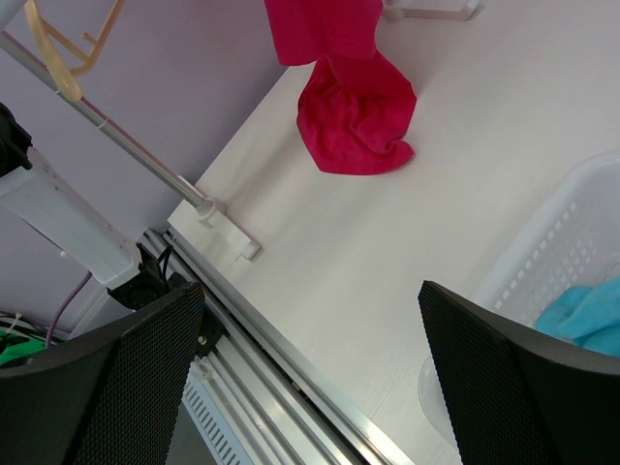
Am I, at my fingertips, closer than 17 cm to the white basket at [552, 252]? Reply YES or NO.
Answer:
NO
